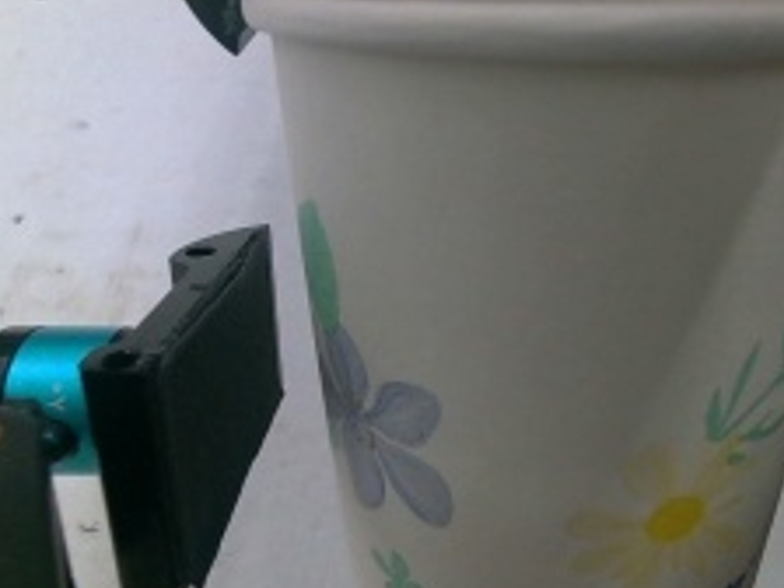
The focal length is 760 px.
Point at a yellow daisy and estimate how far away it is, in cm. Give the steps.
Position in the image: (677, 533)
Edge pixels: (576, 556), (726, 489)
Apparent span = sqrt((726 - 576)^2 + (556 - 489)^2) = 164 px
Real span ≈ 1.4 cm
Depth = focal length * real span / apparent span = 760 * 1.4 / 164 = 6.5 cm
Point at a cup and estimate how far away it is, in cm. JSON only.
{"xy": [582, 155], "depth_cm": 4.8}
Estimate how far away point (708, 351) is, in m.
0.056
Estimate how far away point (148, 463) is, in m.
0.067
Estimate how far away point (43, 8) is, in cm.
23.4
